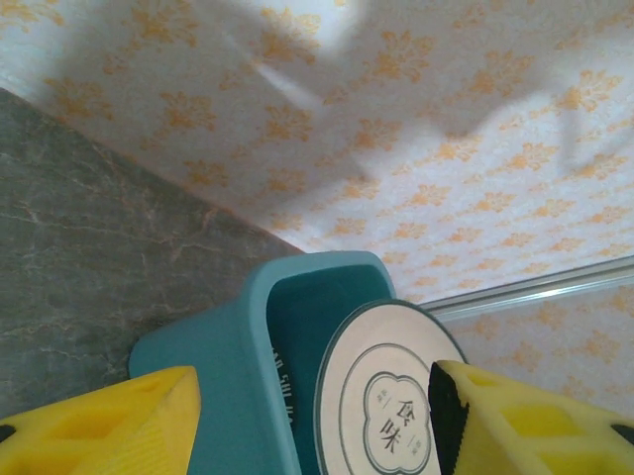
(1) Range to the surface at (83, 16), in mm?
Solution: 284 millimeters
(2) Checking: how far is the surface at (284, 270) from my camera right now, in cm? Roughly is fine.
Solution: 27 centimeters
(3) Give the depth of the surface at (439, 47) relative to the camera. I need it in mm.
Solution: 318 millimeters
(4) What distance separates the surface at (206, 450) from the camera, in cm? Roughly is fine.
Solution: 27 centimeters
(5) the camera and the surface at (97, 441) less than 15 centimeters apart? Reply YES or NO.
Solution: YES
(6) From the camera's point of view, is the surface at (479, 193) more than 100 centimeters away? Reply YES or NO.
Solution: NO
